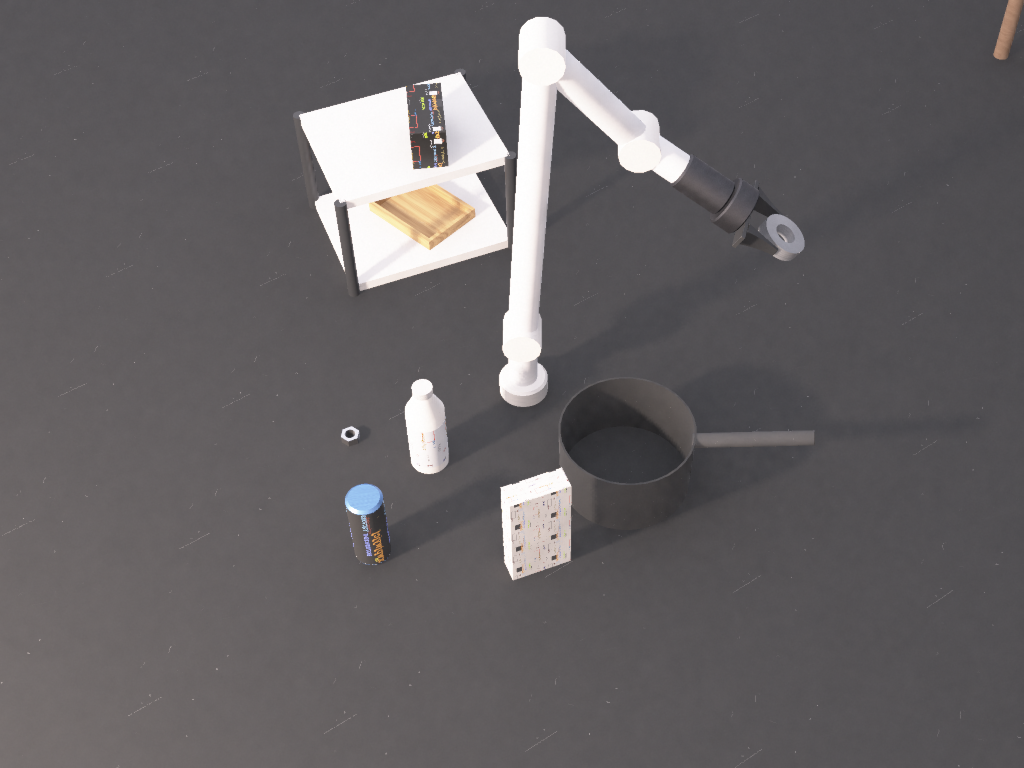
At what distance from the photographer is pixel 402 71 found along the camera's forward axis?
2814 mm

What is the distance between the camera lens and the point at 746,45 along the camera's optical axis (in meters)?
2.840

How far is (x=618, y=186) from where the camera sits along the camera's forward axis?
258.3cm

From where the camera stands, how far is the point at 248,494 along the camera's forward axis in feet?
7.088

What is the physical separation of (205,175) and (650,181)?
32.02 inches

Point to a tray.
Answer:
(425,214)

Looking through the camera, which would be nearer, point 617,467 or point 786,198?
point 617,467

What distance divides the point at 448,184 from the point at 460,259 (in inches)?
7.10

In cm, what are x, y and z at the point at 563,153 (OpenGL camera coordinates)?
(9.5, 42.5, -264.5)

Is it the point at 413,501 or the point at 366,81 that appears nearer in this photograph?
the point at 413,501

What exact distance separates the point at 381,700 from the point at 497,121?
3.983ft

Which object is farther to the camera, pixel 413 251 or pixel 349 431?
pixel 413 251

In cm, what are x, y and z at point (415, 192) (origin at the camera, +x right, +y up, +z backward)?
(-17.2, 34.1, -255.6)

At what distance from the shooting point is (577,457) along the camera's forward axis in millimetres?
2185

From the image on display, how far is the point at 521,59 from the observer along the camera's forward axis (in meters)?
1.751

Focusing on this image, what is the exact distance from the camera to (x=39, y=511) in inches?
84.64

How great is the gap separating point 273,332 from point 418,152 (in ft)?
1.261

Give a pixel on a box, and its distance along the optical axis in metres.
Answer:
(427,126), 2.271 metres

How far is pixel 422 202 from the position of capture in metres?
2.539
